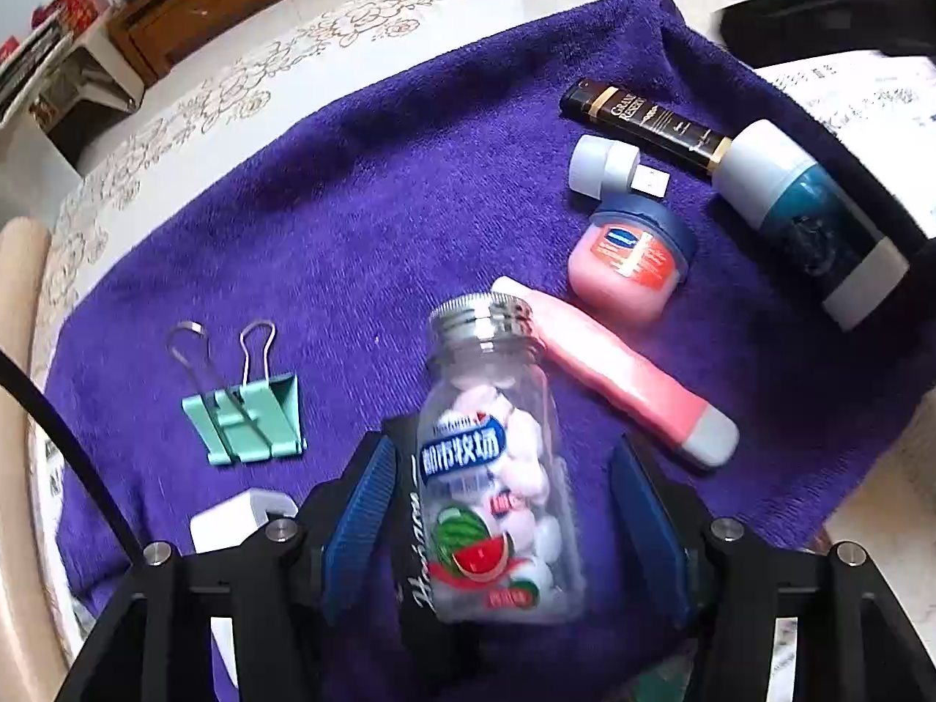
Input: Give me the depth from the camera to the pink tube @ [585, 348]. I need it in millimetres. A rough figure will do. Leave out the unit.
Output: 129
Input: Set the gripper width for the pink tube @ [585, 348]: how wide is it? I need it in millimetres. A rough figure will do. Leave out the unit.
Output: 16
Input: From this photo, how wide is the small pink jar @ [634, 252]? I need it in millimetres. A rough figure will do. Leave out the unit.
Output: 33
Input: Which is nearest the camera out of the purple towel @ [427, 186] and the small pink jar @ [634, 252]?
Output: small pink jar
